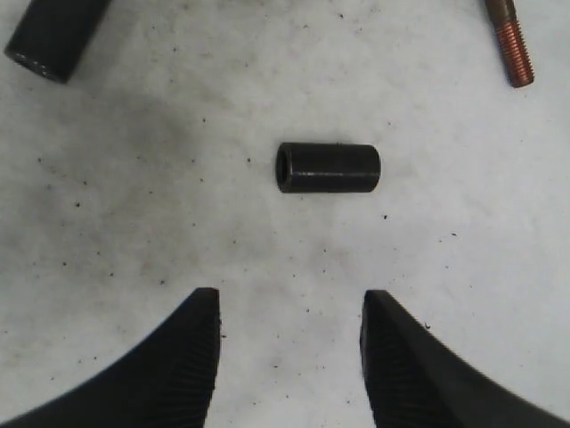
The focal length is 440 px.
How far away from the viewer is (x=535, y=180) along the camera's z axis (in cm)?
19.1

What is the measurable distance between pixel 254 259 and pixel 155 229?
35 millimetres

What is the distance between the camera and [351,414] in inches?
6.56

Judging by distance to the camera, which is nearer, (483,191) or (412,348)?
(412,348)

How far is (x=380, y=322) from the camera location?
10.1 cm

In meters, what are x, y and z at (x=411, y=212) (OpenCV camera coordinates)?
(0.049, 0.007, 0.173)

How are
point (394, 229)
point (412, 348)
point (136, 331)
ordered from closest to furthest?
point (412, 348) → point (136, 331) → point (394, 229)

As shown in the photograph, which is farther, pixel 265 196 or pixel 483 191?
pixel 483 191

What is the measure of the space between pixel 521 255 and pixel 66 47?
18.7cm

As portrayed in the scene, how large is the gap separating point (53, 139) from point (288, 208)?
0.258ft

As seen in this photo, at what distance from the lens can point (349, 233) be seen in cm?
16.6

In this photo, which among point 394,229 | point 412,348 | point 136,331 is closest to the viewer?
point 412,348

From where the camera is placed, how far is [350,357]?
0.166m

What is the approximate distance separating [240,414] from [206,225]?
6.7 cm

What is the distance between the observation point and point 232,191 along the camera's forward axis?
0.501ft

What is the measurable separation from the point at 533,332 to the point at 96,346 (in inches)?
6.85

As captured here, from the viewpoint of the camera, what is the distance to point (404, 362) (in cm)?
8.6

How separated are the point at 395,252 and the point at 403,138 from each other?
45 millimetres

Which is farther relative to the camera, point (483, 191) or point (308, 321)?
point (483, 191)

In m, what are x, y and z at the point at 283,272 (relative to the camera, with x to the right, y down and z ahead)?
(-0.001, 0.028, 0.158)

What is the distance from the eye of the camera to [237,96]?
15.3cm

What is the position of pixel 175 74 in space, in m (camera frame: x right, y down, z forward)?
(-0.037, -0.040, 0.147)

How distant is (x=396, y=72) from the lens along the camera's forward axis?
0.171m
